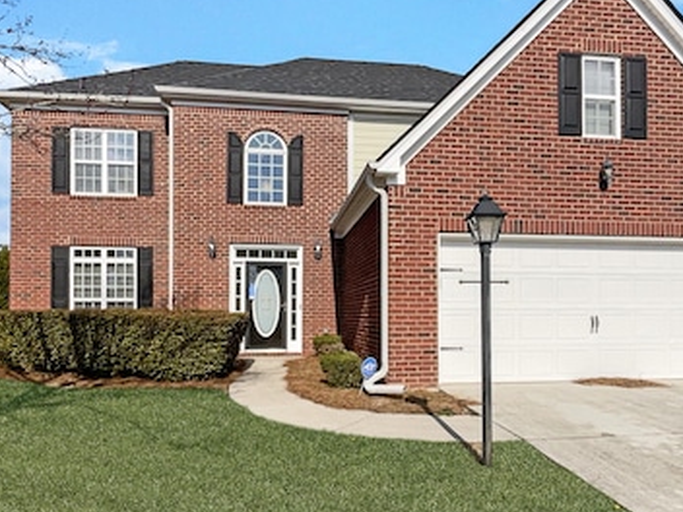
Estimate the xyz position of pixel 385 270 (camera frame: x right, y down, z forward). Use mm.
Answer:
(653, 203, 10858)

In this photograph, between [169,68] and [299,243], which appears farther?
[169,68]

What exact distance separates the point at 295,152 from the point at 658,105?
25.5 ft

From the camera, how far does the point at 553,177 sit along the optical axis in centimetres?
1146

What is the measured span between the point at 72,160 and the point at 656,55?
1222 cm

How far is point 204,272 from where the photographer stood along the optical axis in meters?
16.0

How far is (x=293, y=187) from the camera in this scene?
1635 centimetres

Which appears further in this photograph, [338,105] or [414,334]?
[338,105]

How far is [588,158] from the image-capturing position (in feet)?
37.9

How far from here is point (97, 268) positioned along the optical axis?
54.1 feet

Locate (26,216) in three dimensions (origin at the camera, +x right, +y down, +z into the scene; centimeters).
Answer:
(-704, -91, 1614)

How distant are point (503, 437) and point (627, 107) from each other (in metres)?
6.50

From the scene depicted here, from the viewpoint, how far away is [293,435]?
808cm

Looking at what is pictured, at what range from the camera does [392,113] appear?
1684 cm

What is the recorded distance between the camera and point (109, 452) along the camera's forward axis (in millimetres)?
7502

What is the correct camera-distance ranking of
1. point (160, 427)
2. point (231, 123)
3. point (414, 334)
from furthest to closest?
point (231, 123), point (414, 334), point (160, 427)

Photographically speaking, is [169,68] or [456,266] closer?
[456,266]

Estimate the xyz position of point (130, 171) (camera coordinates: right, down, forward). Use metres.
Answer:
(-4.84, -1.96, 16.55)

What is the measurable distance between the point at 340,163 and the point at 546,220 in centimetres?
639

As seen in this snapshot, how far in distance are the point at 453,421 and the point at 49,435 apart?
4.65 meters

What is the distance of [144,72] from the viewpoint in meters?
18.9

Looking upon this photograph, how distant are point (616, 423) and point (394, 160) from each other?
4723mm

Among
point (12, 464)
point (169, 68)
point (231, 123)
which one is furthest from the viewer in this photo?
point (169, 68)
